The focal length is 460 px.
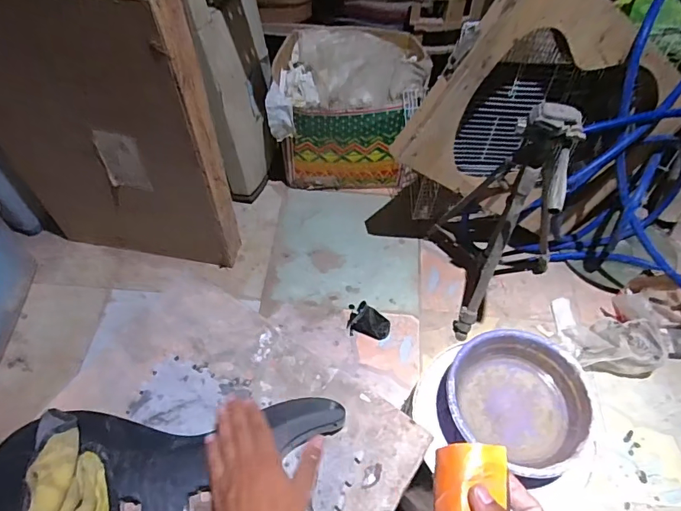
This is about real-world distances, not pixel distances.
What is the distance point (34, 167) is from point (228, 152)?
1.471ft

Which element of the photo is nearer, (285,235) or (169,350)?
(169,350)

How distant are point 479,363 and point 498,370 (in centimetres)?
3.5

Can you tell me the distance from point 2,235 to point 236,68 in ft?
2.190

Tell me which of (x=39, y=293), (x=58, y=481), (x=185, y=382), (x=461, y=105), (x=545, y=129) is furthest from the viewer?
(x=39, y=293)

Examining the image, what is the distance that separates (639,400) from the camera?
1038 mm

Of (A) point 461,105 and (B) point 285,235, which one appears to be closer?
(A) point 461,105

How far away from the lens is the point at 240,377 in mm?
627

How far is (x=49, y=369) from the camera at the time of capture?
3.427 ft

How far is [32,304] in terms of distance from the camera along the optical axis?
1137mm

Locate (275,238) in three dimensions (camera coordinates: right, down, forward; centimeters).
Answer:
(-18.1, -4.7, 126.6)

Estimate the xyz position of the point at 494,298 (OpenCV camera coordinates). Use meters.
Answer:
(0.395, 0.113, 1.193)

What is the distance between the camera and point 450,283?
119.3cm

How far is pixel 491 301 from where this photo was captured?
1189 millimetres

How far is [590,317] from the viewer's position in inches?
44.95

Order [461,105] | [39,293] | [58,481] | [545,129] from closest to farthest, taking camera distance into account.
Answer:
1. [58,481]
2. [545,129]
3. [461,105]
4. [39,293]

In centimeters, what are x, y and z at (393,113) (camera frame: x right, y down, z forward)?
(12.9, -34.8, 115.6)

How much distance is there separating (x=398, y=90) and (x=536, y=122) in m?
0.466

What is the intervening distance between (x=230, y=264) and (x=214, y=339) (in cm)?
55.9

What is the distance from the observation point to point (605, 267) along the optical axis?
1.217 meters

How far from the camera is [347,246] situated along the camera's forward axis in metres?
1.254

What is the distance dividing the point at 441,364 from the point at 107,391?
1.609 feet

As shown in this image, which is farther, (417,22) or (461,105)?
(417,22)
